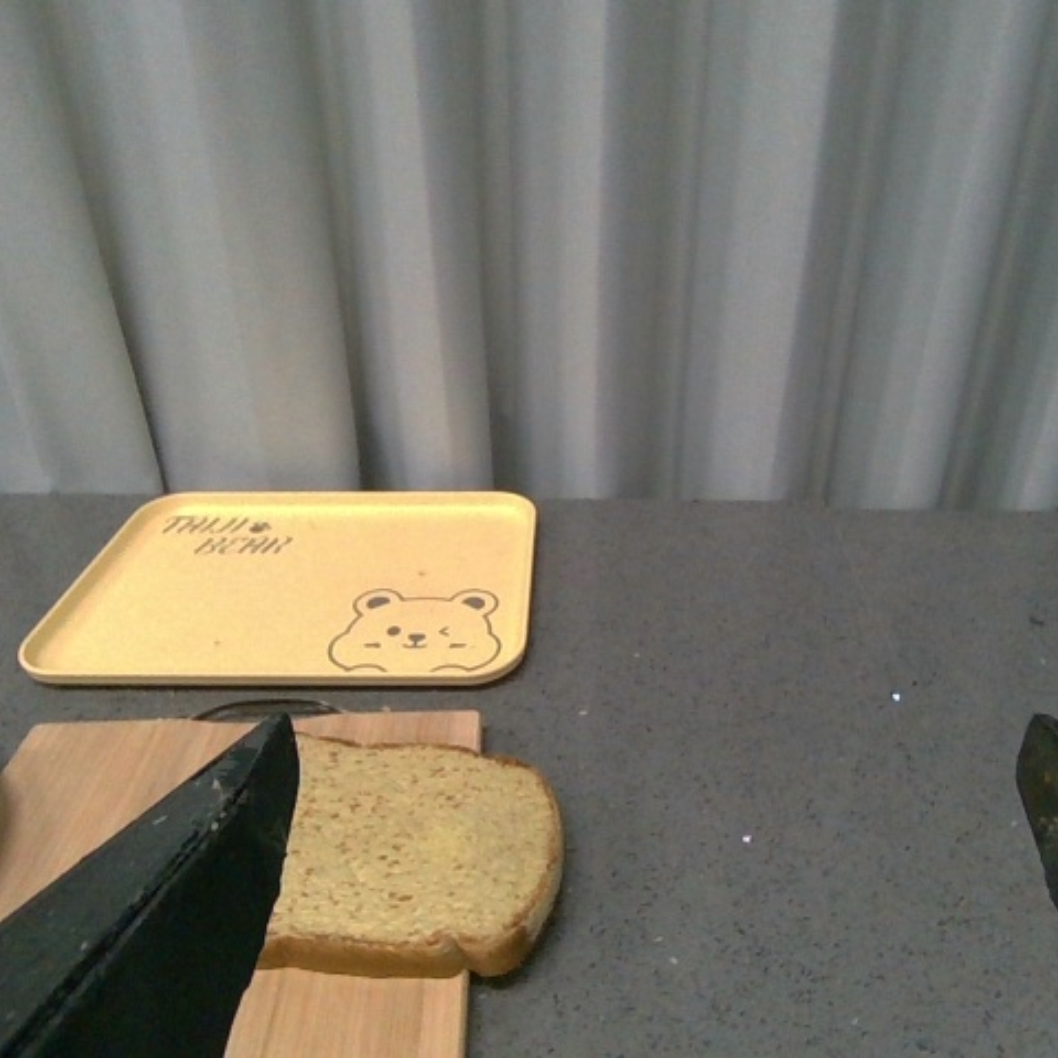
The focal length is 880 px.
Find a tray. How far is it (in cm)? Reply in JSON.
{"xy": [221, 585], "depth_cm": 61.4}
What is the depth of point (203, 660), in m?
0.539
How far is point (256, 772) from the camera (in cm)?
8.7
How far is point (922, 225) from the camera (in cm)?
63.1
